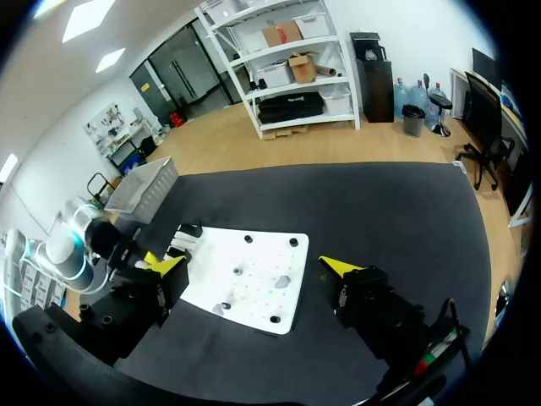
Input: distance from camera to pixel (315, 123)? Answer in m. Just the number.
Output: 1.890
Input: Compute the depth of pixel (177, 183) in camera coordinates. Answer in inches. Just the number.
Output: 22.2
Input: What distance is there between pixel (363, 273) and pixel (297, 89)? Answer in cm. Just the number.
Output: 224.0
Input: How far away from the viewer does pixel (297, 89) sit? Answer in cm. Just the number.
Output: 182.4
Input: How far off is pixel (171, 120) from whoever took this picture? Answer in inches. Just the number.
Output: 159.4
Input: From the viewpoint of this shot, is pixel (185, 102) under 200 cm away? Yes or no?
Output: no
